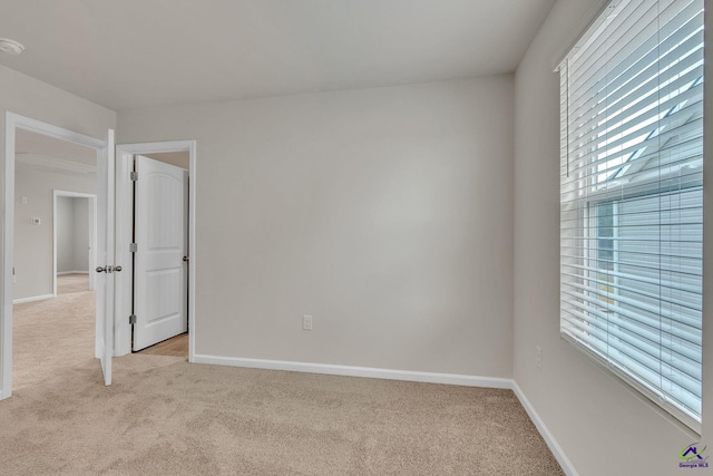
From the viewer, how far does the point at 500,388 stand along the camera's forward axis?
2662 millimetres

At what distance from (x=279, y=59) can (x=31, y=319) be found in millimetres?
5070

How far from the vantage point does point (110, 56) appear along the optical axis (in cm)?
237

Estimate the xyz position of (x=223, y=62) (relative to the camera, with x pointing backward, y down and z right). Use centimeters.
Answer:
(-247, -123, -93)

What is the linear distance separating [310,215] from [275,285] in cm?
69

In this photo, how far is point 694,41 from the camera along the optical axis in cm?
95

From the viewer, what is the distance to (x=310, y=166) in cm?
299

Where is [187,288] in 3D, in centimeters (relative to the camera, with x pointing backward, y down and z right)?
(-418, 60, -201)

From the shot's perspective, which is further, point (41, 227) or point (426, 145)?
point (41, 227)

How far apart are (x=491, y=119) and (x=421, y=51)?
0.77 m

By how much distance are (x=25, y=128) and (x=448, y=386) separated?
3.79 meters

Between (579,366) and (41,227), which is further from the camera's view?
(41,227)

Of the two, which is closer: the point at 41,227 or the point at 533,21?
the point at 533,21

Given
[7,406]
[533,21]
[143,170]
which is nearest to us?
[533,21]

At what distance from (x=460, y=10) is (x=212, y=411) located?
283 centimetres

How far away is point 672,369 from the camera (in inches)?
40.6

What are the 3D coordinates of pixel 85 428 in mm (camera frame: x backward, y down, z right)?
(-2084, 1129, -1608)

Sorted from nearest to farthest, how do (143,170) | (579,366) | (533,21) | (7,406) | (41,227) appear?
(579,366) → (533,21) → (7,406) → (143,170) → (41,227)

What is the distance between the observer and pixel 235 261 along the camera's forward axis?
3.14 m

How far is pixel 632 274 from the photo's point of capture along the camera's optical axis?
4.08 ft

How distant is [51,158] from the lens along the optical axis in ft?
18.6

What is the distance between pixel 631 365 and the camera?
1.24 m

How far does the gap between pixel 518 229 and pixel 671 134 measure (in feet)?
4.96
